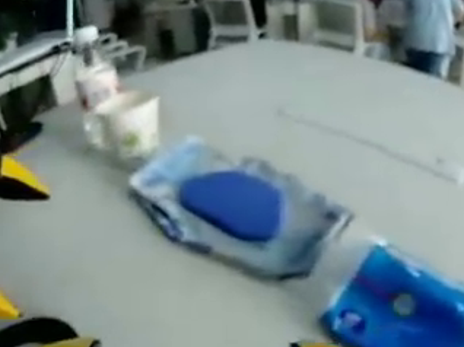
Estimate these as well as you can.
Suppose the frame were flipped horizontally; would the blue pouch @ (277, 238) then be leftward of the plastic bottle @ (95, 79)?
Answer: yes
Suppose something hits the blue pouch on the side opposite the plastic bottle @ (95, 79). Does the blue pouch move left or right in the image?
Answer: left
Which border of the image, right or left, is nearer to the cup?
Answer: left
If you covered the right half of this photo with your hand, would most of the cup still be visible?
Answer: yes
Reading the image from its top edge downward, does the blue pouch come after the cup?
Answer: yes
